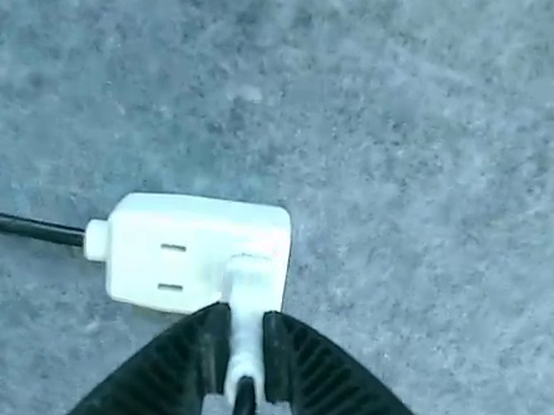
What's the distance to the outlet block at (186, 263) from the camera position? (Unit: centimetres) Around 15.2 centimetres
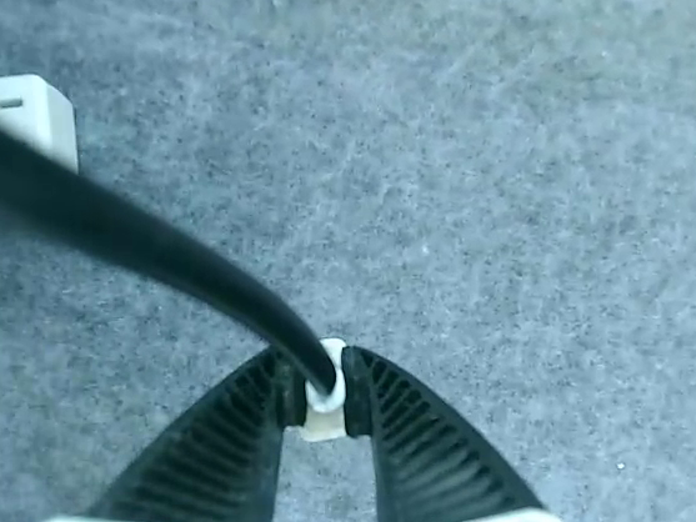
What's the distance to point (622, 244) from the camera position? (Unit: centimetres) Around 17.8 centimetres
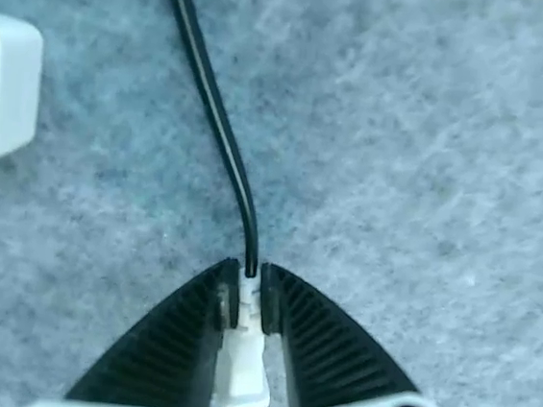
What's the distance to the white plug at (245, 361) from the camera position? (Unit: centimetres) Around 12.4 centimetres
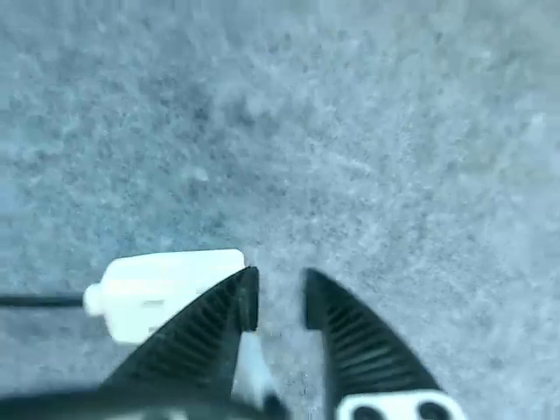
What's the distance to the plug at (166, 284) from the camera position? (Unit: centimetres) Around 15.0 centimetres
